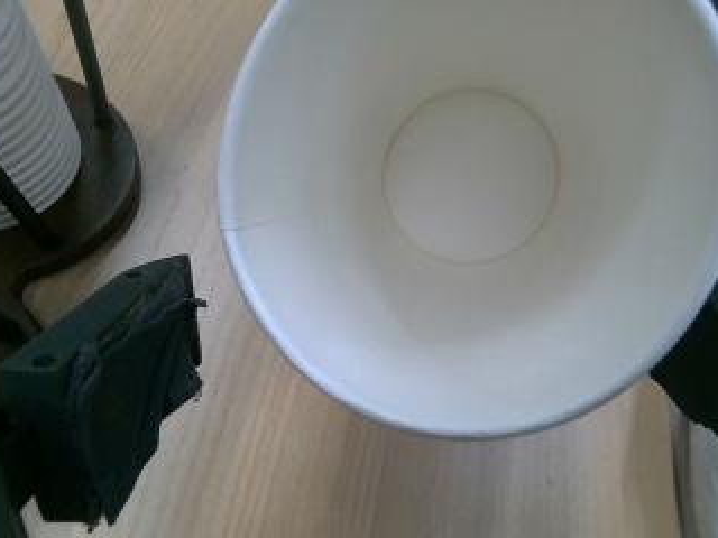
What's the depth of pixel (346, 492) in this frame?
1. 15.5 inches
2. 32.6 inches
3. 7.4 inches
4. 3.5 inches
Answer: 3
What's the depth of pixel (618, 474) in this frame?
1. 8.4 inches
2. 14.3 inches
3. 5.0 inches
Answer: 1
What's the depth of pixel (337, 184) in this frame?
1. 3.8 inches
2. 6.6 inches
Answer: 1
What's the depth of pixel (297, 501) in this frame?
1. 3.9 inches
2. 7.2 inches
Answer: 2
